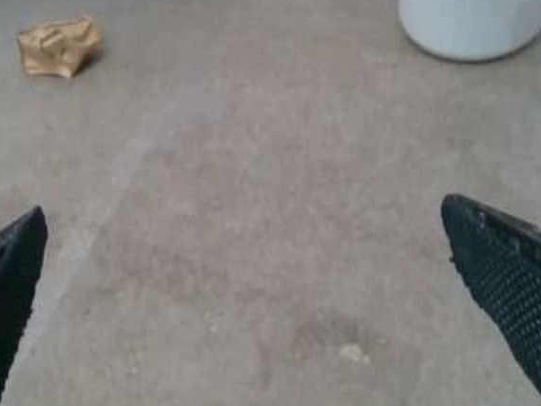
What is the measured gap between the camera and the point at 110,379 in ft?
1.527

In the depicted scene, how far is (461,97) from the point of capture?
65.6 cm

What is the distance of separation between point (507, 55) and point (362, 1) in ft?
0.812

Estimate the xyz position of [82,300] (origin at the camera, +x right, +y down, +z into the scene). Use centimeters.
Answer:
(-22.3, 8.8, 52.6)

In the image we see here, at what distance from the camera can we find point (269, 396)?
44.3cm

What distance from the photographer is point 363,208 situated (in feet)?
1.848

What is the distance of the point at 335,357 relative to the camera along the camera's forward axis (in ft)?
1.513

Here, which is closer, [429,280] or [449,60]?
[429,280]

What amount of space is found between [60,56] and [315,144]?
529mm

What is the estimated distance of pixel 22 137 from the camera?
73.2cm

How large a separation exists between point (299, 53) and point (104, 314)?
17.64 inches

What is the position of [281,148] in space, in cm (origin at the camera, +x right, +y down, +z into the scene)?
(1.3, -5.5, 64.2)

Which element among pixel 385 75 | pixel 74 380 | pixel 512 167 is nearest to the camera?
pixel 74 380

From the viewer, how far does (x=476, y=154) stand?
1.946 feet

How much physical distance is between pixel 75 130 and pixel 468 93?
1.910 ft

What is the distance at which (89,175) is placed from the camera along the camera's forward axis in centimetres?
65.5

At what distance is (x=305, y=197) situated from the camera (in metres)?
0.584

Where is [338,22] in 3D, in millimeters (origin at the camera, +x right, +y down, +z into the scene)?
(112, -231, 814)

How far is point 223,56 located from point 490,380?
0.543 meters

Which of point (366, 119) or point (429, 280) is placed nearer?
point (429, 280)

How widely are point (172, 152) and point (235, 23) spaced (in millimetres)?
283

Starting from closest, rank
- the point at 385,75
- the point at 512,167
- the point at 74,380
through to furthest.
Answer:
the point at 74,380
the point at 512,167
the point at 385,75

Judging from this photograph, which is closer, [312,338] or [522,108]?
[312,338]
